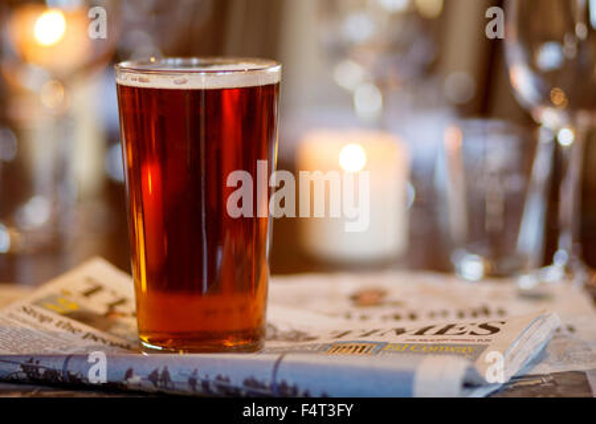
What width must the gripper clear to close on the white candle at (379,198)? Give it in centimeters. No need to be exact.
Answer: 8 centimeters
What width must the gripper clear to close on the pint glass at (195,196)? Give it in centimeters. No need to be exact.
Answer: 7 centimeters
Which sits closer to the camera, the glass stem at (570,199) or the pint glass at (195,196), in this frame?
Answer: The pint glass, it seems.
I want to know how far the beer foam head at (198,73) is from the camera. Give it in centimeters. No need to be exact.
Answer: I'd estimate 69 centimeters.
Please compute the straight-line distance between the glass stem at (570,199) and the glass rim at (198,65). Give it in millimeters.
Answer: About 329 millimeters, straight-line.
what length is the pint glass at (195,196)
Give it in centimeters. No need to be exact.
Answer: 15 centimeters or so.
